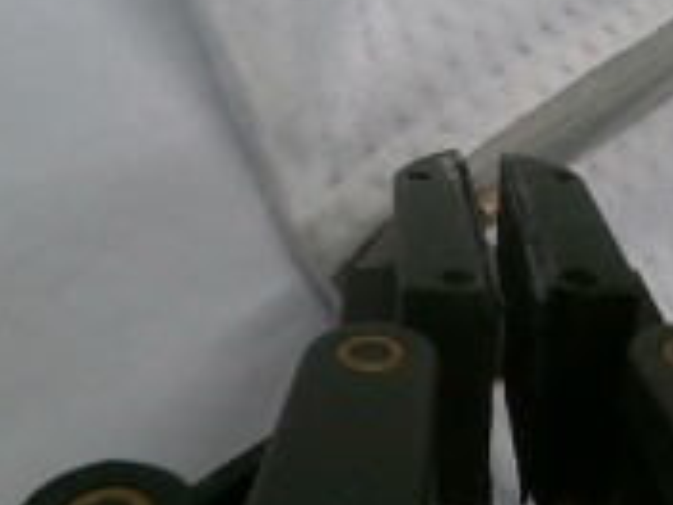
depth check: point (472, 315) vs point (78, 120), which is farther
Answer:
Point (78, 120).
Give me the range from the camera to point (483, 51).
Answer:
About 13.9 centimetres.
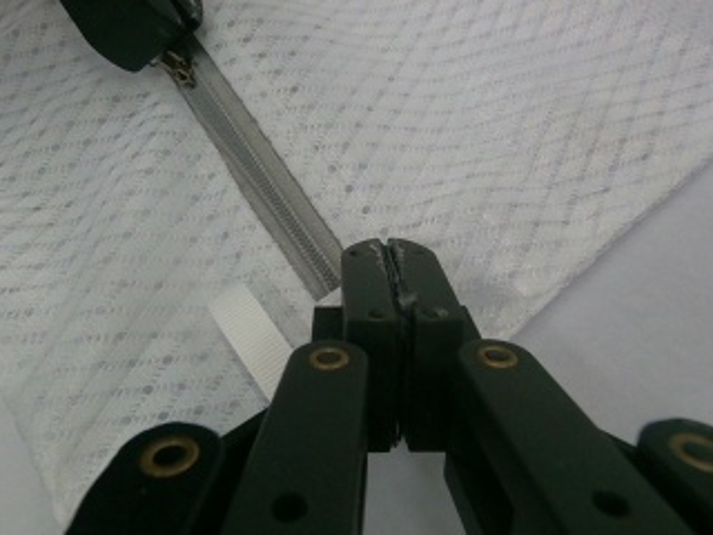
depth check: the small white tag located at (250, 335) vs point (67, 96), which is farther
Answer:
Point (67, 96).
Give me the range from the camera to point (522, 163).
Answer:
About 12.4 centimetres.
